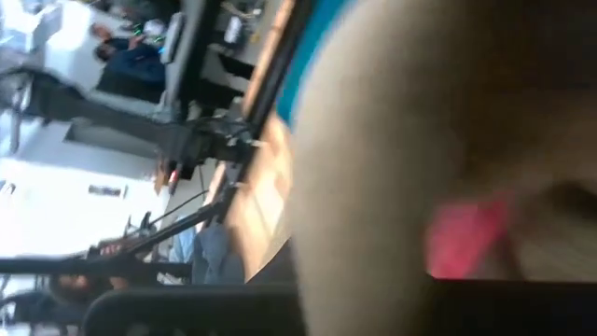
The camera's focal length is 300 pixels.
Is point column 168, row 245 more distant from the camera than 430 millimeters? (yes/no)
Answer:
Yes.
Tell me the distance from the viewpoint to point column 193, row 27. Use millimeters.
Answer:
818 millimeters.
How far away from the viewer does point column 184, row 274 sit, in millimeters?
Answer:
782 millimeters.
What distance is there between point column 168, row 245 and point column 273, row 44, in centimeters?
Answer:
54.1 centimeters.
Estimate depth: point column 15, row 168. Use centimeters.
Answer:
422.2 centimeters.
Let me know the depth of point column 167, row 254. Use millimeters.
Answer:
777 millimeters.
